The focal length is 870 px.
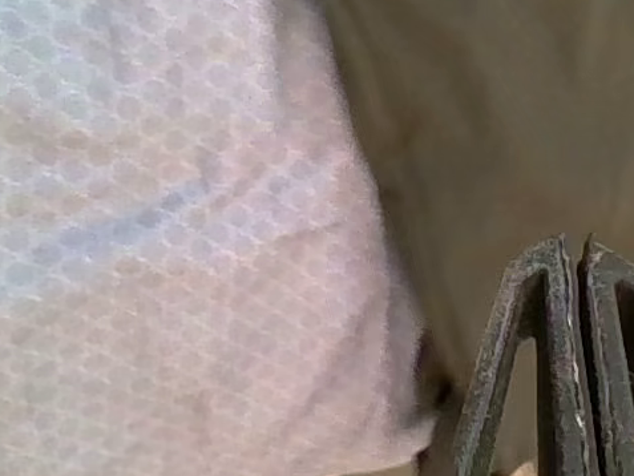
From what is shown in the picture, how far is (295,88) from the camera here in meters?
0.261

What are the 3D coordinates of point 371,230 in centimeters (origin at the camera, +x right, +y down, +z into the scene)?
(1.8, -0.2, 28.4)

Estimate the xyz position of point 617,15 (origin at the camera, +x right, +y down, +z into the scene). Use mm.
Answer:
(102, -77, 287)

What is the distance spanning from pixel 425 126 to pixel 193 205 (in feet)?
0.251

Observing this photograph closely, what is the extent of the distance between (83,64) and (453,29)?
10.5cm

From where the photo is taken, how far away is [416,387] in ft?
1.060

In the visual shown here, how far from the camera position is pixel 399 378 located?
0.316 meters

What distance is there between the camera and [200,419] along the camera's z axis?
28.4cm

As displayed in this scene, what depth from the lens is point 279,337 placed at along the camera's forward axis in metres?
0.283

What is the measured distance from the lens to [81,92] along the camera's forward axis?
0.233 m

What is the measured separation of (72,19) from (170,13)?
0.024 meters

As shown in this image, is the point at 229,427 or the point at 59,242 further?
the point at 229,427

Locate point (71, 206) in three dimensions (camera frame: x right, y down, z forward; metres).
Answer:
(-0.061, -0.007, 0.238)

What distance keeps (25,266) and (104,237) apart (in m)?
0.020

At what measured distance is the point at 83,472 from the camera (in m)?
0.275

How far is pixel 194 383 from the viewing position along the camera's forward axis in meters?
0.275

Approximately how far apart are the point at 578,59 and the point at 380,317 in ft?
0.362

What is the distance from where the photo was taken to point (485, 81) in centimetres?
27.3

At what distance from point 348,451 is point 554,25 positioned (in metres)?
0.172
